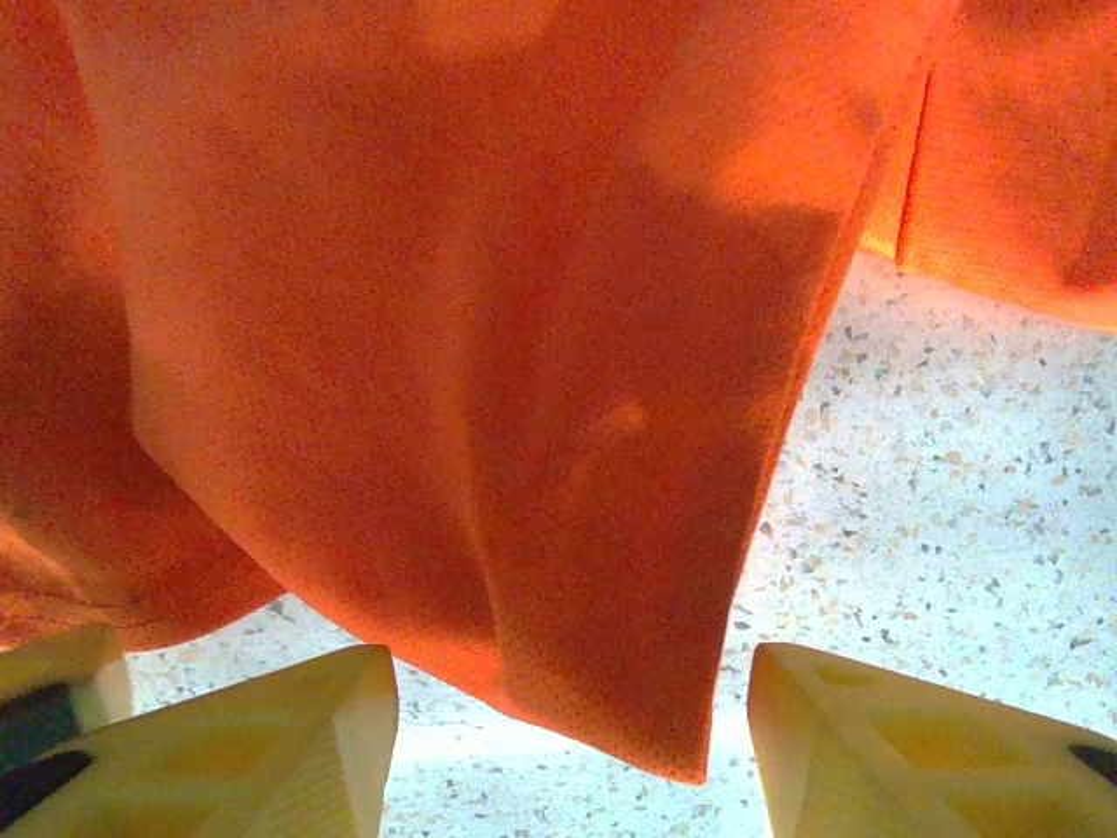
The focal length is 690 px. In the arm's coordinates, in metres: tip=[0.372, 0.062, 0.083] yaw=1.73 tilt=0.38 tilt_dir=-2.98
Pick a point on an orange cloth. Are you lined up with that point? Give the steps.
Orange cloth: pixel (412, 313)
Spot straight below the gripper: (570, 646)
Gap right in the picture ≈ -0.027 m
Gap up in the picture ≈ 0.052 m
Picture right, in the arm's axes = (cos(yaw), sin(yaw)) = (cos(1.73), sin(1.73)) = (-0.159, 0.987)
Picture up, in the arm's axes = (-sin(yaw), cos(yaw)) = (-0.987, -0.159)
Move = gap right × picture right + gap up × picture up = -0.027 × (-0.159, 0.987) + 0.052 × (-0.987, -0.159) = (-0.047, -0.035) m
Goal = tip + move = (0.372, 0.062) + (-0.047, -0.035) = (0.325, 0.027) m
Length of the move = √((-0.047)² + (-0.035)²) = 0.059 m
Lined up (within 0.02 m)? 0.059 ≥ 0.02, so no
